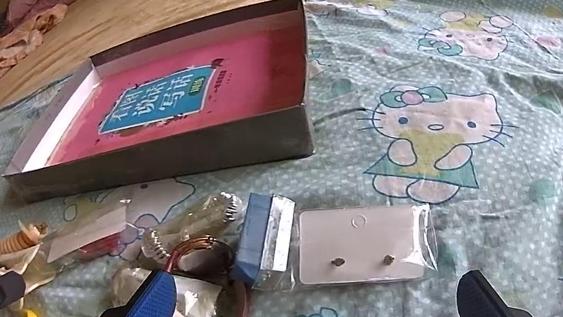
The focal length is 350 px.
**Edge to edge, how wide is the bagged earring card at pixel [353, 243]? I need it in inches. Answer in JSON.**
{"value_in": 1.5}

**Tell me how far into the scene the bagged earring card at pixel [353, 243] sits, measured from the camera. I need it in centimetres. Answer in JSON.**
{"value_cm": 17.6}

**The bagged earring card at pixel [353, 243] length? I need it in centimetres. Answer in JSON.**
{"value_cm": 7.3}

